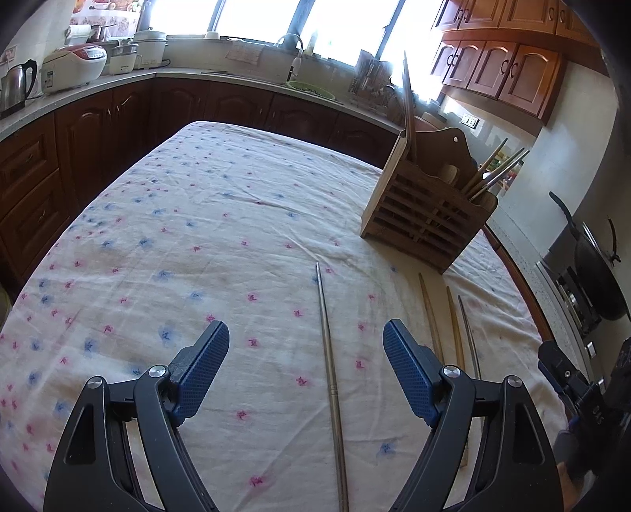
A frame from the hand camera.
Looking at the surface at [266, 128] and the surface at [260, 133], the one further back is the surface at [266, 128].
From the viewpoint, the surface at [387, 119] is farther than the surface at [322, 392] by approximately 1216 mm.
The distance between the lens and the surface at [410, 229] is 288 mm.
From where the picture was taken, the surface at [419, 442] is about 135 mm away.
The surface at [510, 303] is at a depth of 334 mm.
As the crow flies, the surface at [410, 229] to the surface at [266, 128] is 1141 mm.
